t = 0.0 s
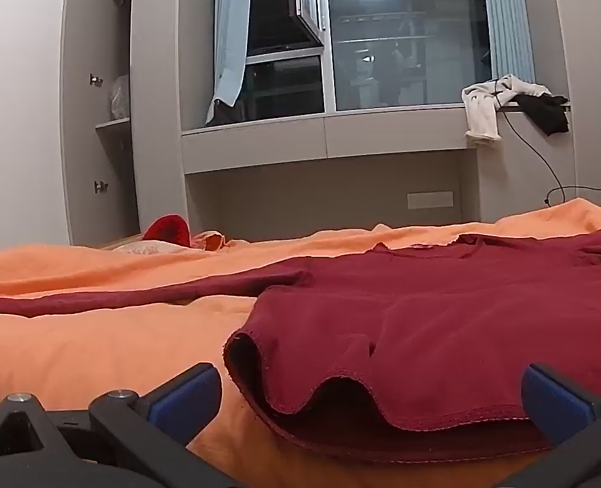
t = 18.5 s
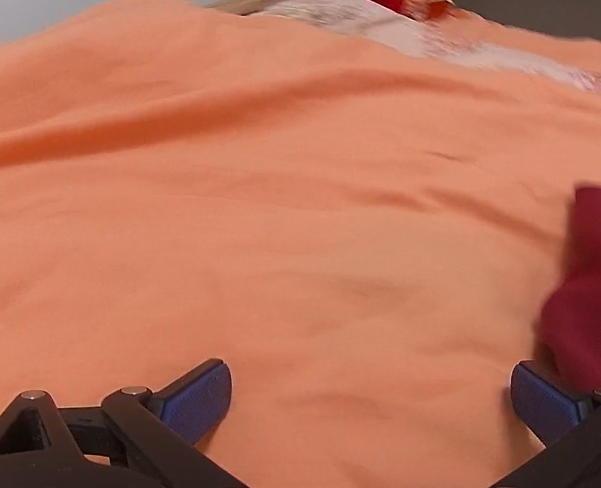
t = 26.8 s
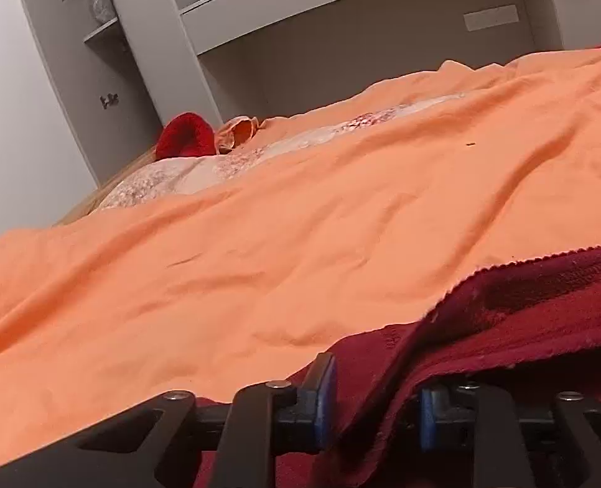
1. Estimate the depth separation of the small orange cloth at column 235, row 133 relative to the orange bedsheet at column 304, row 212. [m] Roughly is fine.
From the camera, the small orange cloth at column 235, row 133 is more distant than the orange bedsheet at column 304, row 212 by 0.8 meters.
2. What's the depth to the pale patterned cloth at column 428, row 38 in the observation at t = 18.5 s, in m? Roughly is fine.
The distance between the lens and the pale patterned cloth at column 428, row 38 in the observation at t = 18.5 s is 0.7 meters.
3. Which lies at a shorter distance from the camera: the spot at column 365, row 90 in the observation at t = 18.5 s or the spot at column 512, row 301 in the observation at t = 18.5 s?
When the spot at column 365, row 90 in the observation at t = 18.5 s and the spot at column 512, row 301 in the observation at t = 18.5 s are compared by distance to the camera, the closer is the spot at column 512, row 301 in the observation at t = 18.5 s.
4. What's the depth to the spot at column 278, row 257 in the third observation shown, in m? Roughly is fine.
The spot at column 278, row 257 in the third observation shown appears at a camera distance of 0.4 meters.
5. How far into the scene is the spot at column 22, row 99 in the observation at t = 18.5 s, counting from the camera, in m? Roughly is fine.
The spot at column 22, row 99 in the observation at t = 18.5 s is at a depth of 0.3 meters.
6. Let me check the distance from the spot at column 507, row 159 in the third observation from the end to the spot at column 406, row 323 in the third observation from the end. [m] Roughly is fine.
The spot at column 507, row 159 in the third observation from the end and the spot at column 406, row 323 in the third observation from the end sit about 1.8 meters from each other.
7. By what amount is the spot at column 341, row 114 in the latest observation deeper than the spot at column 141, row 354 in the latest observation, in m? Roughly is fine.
The depth offset of the spot at column 341, row 114 in the latest observation relative to the spot at column 141, row 354 in the latest observation is 0.7 meters.
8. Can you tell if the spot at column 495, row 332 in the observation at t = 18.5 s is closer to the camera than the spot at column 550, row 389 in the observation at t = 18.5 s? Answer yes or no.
No
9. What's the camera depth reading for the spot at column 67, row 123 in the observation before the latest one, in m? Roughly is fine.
Seen from the camera, the spot at column 67, row 123 in the observation before the latest one lies at a depth of 0.3 meters.
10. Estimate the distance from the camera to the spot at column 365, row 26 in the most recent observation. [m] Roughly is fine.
Along the camera's viewing axis, the spot at column 365, row 26 in the most recent observation is 2.0 meters out.
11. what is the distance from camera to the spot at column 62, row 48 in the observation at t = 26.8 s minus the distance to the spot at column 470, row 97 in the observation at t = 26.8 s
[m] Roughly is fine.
The spot at column 62, row 48 in the observation at t = 26.8 s is more remote from the camera than the spot at column 470, row 97 in the observation at t = 26.8 s by 1.3 meters.
